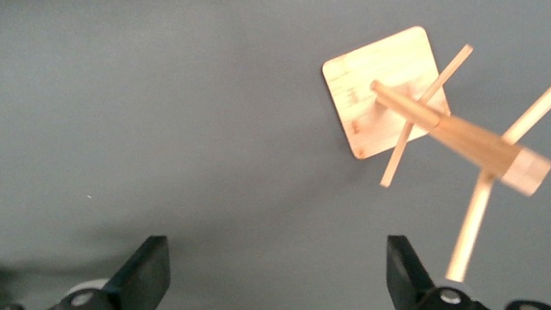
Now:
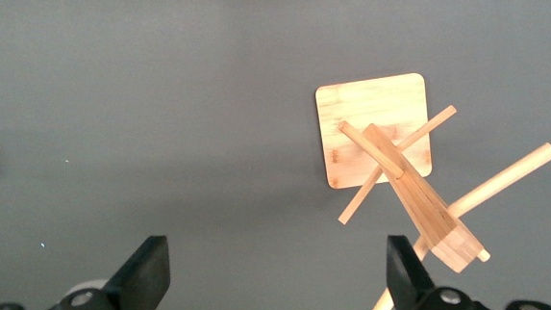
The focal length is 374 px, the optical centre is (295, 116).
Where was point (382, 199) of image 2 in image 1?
[409, 159]
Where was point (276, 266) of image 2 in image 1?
[321, 249]
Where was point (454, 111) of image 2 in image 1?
[470, 50]
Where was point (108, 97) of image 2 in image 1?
[115, 122]
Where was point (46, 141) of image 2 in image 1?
[63, 181]
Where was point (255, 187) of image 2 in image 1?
[283, 176]
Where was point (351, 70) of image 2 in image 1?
[351, 39]
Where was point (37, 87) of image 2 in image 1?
[40, 129]
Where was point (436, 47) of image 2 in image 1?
out of view
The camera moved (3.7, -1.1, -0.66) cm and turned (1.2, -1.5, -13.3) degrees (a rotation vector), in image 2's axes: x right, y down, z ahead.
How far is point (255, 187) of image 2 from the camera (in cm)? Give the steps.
In image 1: (283, 176)
Lens distortion: small
Without the rotation = (283, 176) rotated by (-1.2, 1.5, 13.3) degrees = (278, 181)
Shift in x = 278 − 255 = 23 px
Pixels from centre = 278 − 295 = -17 px
Depth = (focal length × move right − pixels from centre × move ahead) ÷ shift = (374 × 3.7 − (-17) × (-0.66)) ÷ 23 = (1383.8 − 11.22) ÷ 23 = 1372.58 ÷ 23 = 59.7 cm
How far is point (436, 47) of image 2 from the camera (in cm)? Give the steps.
In image 1: out of view, so can't triangulate
Estimated depth ≈ 54.6 cm
